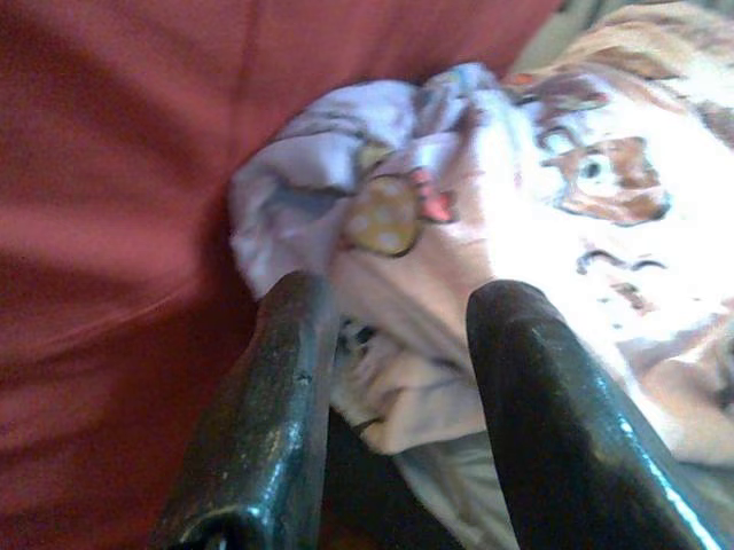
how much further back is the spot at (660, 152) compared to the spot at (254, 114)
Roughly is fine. About 250 mm.
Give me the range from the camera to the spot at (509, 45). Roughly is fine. About 636 mm.
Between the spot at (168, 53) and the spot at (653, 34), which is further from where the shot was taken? The spot at (653, 34).
